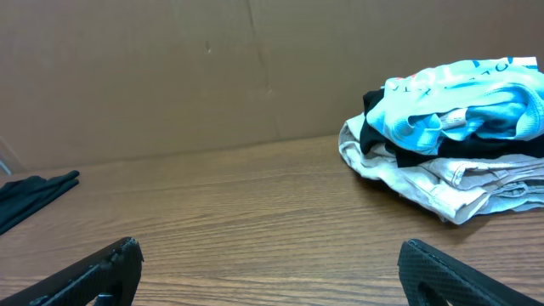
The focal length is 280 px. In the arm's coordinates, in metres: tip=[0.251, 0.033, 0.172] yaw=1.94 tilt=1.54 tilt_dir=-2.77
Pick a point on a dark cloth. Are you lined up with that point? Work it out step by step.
Dark cloth: pixel (474, 148)
Where the gripper would land if lowered vertically: below the image
Error right in the image ≈ 0.217 m
Error up in the image ≈ 0.215 m
Image right, in the arm's axes = (cos(yaw), sin(yaw)) = (cos(1.94), sin(1.94)) = (-0.361, 0.933)
Image up, in the arm's axes = (-sin(yaw), cos(yaw)) = (-0.933, -0.361)
Move = error right · image right + error up · image up = 0.217 · (-0.361, 0.933) + 0.215 · (-0.933, -0.361) = (-0.279, 0.125) m
Goal = tip + move = (0.251, 0.033) + (-0.279, 0.125) = (-0.028, 0.158) m
Distance to move = √((-0.279)² + 0.125²) = 0.306 m
Lined up (within 0.02 m)? 0.306 ≥ 0.02, so no
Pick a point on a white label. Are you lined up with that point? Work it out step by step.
White label: pixel (454, 119)
Where the gripper would land if lowered vertically: below the image
Error right in the image ≈ 0.193 m
Error up in the image ≈ 0.219 m
Image right, in the arm's axes = (cos(yaw), sin(yaw)) = (cos(1.94), sin(1.94)) = (-0.361, 0.933)
Image up, in the arm's axes = (-sin(yaw), cos(yaw)) = (-0.933, -0.361)
Move = error right · image right + error up · image up = 0.193 · (-0.361, 0.933) + 0.219 · (-0.933, -0.361) = (-0.274, 0.101) m
Goal = tip + move = (0.251, 0.033) + (-0.274, 0.101) = (-0.023, 0.134) m
Distance to move = √((-0.274)² + 0.101²) = 0.292 m
Lined up (within 0.02 m)? 0.292 ≥ 0.02, so no
